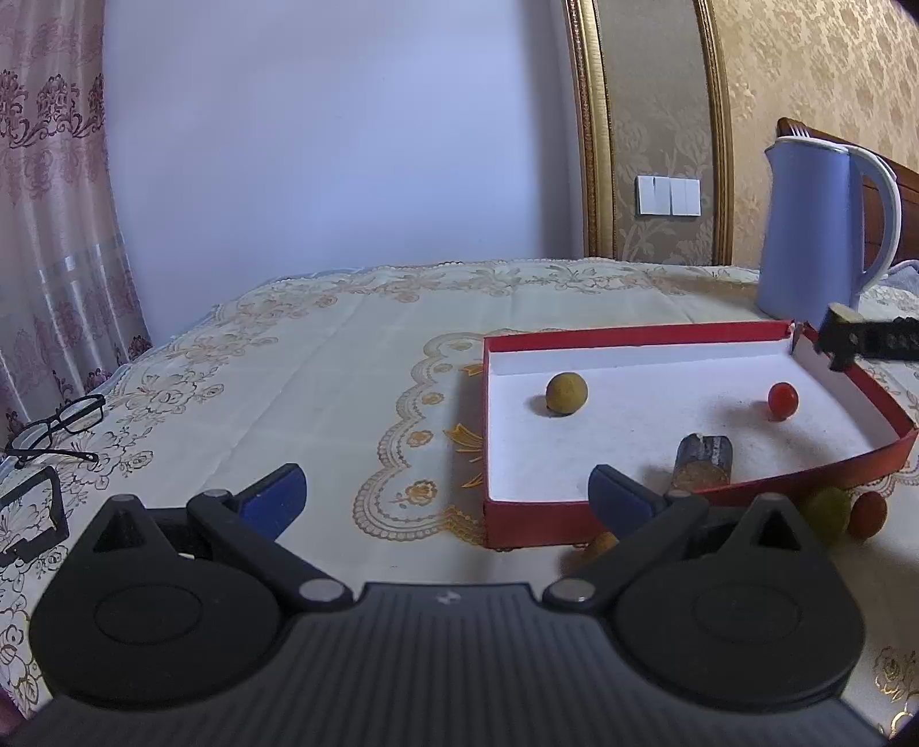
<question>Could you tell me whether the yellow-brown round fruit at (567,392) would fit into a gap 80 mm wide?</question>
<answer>yes</answer>
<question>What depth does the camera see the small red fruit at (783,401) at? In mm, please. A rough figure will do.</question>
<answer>around 248 mm</answer>
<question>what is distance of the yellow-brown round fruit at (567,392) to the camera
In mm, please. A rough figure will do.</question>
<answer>around 290 mm</answer>
